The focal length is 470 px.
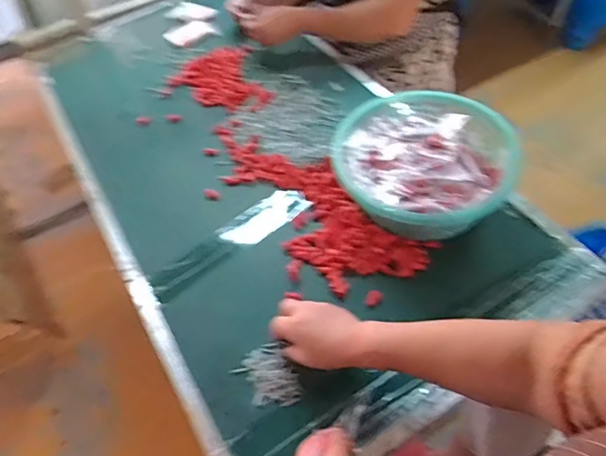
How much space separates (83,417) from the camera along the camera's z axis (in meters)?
1.280

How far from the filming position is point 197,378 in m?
0.643

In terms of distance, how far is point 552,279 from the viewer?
68.5 cm

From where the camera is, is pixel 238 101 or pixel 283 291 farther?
pixel 238 101

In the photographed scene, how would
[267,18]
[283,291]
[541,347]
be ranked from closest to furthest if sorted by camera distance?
[541,347] < [283,291] < [267,18]

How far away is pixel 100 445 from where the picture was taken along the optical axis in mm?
1269

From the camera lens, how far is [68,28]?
1213 mm

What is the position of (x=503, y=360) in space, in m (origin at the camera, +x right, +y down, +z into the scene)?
(0.196, 0.129, 0.463)

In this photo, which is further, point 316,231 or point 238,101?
point 238,101

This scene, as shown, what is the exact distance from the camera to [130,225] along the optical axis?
807 mm

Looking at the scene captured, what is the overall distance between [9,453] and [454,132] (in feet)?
5.233

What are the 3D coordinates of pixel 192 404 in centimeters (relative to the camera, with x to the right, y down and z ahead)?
(-14.6, 23.4, 62.9)

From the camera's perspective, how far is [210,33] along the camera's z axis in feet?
3.821

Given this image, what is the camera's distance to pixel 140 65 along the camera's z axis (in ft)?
3.579

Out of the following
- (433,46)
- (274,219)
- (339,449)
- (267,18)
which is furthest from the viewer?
(433,46)

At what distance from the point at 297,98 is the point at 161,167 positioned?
31.0 centimetres

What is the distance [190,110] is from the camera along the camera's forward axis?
38.40 inches

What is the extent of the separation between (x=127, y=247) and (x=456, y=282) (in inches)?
20.94

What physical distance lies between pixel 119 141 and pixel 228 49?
0.358 meters

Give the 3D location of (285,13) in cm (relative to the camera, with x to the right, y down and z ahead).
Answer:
(-4.1, -48.6, 107.5)

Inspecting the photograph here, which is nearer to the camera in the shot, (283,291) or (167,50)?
(283,291)

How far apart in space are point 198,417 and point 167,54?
32.74 inches

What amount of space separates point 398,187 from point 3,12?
126.7 cm
